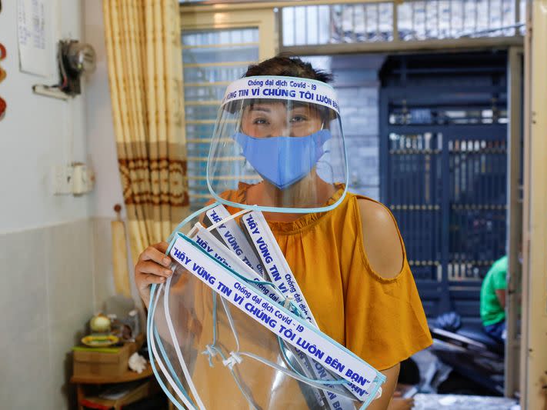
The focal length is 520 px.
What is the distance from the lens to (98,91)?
2.49 meters

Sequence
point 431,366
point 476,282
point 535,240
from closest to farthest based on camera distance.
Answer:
point 535,240 < point 431,366 < point 476,282

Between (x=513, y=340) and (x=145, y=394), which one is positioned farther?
(x=513, y=340)

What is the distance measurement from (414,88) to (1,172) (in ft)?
13.8

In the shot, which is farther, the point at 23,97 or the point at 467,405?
the point at 467,405

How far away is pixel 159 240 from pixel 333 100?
165 cm

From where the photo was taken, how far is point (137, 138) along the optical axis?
92.4 inches

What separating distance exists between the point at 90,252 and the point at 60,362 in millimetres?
519

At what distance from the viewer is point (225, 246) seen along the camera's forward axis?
2.73ft

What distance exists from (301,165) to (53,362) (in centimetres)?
179

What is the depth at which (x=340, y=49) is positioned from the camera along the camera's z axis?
285 centimetres

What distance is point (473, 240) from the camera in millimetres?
4984

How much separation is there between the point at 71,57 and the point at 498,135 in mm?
4027

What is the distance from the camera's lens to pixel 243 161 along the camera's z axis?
91 cm

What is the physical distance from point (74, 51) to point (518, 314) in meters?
2.86

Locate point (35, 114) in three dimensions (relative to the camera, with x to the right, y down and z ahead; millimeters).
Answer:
(-940, -358, 2049)

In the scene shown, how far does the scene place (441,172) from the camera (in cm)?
494

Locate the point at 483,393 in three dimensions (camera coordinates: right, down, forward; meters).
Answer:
(1.38, 1.24, 3.36)

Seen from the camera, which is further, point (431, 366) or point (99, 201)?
point (431, 366)

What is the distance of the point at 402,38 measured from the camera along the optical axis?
439 cm

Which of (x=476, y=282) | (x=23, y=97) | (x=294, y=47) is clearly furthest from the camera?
(x=476, y=282)

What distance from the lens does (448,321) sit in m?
4.42

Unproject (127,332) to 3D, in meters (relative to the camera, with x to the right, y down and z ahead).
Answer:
(-0.66, 0.58, 2.34)
